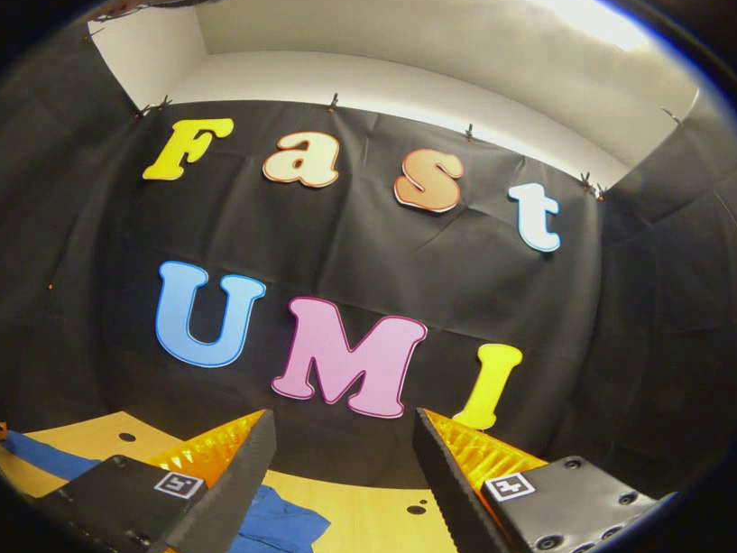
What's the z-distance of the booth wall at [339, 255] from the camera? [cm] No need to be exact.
78 centimeters.
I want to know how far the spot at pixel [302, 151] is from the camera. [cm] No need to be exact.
86 centimeters.
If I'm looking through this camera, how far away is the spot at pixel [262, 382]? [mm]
689 millimeters.
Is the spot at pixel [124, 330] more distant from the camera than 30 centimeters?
Yes.
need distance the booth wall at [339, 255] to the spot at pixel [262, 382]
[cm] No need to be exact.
45 centimeters.
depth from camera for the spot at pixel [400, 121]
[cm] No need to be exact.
99 centimeters.
